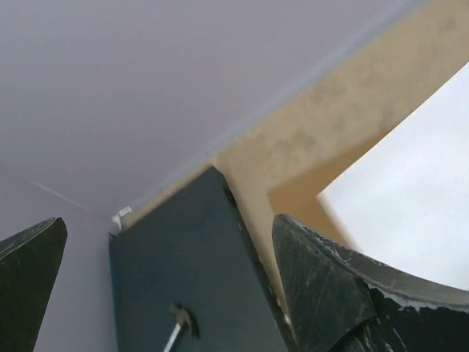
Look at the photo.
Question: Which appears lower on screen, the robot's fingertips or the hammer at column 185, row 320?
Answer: the hammer at column 185, row 320

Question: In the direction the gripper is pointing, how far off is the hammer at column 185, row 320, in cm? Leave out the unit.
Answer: 9.1

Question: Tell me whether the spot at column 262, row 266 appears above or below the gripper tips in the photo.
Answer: below

